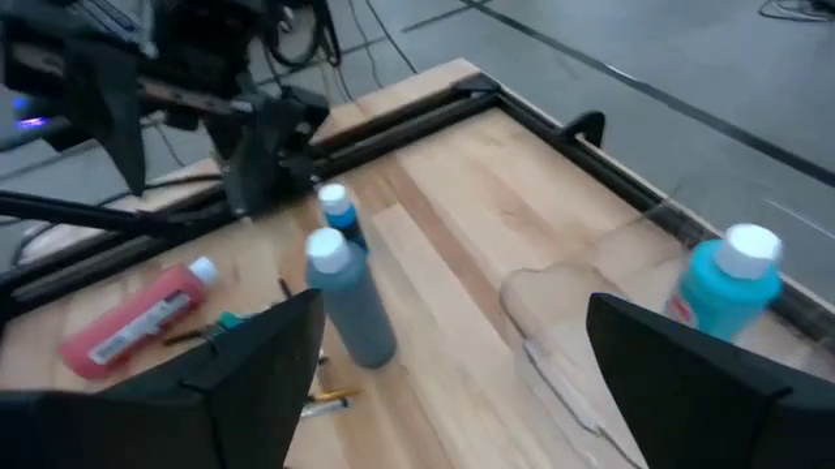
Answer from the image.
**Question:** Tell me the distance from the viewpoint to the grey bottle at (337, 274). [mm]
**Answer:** Maybe 311 mm.

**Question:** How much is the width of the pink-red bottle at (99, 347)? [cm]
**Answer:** I'd put it at 4.7 cm.

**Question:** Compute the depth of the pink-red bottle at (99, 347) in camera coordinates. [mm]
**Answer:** Roughly 426 mm.

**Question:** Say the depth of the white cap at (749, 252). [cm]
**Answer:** Looks like 24.7 cm.

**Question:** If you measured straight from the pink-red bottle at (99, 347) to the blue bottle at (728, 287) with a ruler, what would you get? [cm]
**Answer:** roughly 54.7 cm

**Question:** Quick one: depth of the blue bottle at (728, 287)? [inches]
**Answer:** Around 10.3 in.

